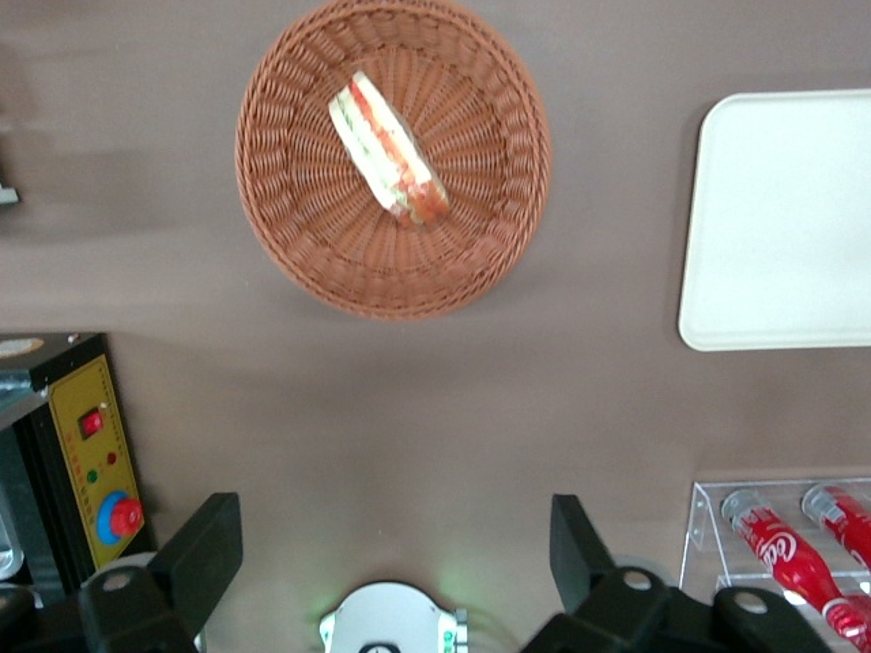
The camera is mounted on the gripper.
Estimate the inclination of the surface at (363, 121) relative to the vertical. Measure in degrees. approximately 61°
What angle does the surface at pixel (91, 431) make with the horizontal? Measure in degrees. approximately 90°
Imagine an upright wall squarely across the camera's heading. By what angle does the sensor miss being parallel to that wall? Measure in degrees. approximately 73°
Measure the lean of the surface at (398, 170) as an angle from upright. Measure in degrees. approximately 86°
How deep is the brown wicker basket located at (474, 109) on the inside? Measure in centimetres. approximately 5 cm
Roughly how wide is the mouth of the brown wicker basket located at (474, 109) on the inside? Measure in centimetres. approximately 28 cm
